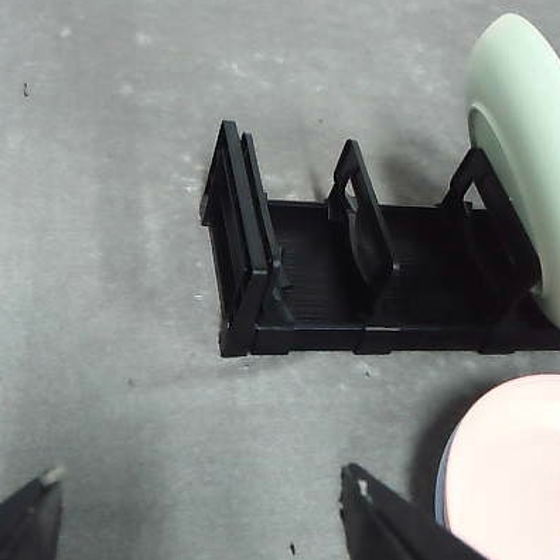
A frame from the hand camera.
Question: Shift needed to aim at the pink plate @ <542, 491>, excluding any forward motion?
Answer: right 18.7 centimetres, down 13.7 centimetres

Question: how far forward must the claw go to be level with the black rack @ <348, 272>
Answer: approximately 30.4 centimetres

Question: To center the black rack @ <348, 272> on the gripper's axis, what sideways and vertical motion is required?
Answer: right 9.4 centimetres, down 3.9 centimetres

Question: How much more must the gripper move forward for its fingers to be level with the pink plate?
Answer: approximately 20.0 centimetres

